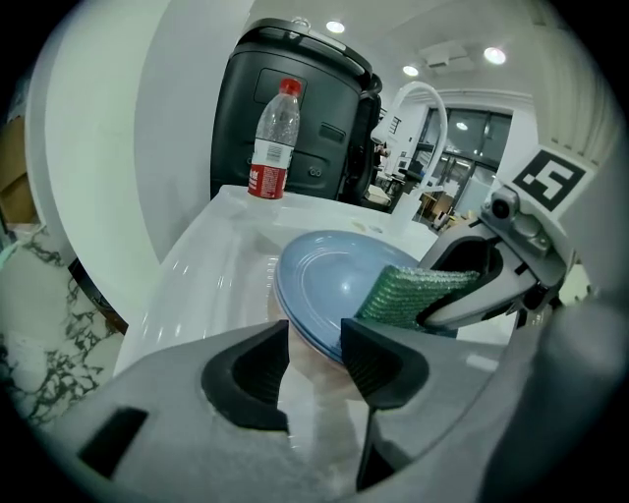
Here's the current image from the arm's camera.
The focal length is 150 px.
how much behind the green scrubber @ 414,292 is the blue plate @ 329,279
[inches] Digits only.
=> 3.5
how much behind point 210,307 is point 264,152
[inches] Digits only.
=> 3.3
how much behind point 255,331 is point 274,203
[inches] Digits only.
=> 7.0
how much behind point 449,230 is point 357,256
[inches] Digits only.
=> 3.5
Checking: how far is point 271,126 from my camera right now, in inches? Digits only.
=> 6.9
